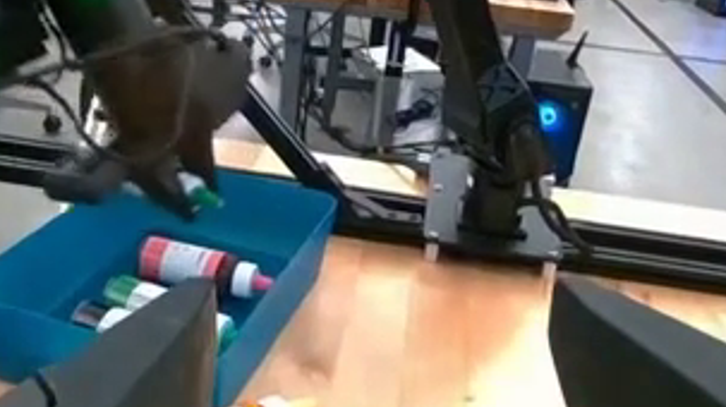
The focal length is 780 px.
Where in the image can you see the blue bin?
(159, 288)

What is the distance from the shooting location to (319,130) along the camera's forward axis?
9.865ft

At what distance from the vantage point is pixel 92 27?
1.513 feet

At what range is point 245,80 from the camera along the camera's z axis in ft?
1.691

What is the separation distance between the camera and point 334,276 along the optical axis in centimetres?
67.6

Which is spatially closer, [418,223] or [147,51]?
[147,51]

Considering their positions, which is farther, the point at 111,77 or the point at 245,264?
the point at 245,264

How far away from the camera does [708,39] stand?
535.3cm

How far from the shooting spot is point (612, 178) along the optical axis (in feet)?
10.265

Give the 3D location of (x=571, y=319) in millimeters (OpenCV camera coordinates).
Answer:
(27, 15, 102)

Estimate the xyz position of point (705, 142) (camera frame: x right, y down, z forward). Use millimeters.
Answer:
(1555, -280, 3616)

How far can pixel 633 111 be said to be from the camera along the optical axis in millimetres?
3936

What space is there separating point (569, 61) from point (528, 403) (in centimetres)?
244.6

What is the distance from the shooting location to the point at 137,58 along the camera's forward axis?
0.475m

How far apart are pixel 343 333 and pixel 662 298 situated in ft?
0.981

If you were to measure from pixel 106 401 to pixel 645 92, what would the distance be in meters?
4.494

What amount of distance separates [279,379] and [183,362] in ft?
1.559

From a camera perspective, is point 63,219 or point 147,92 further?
point 63,219
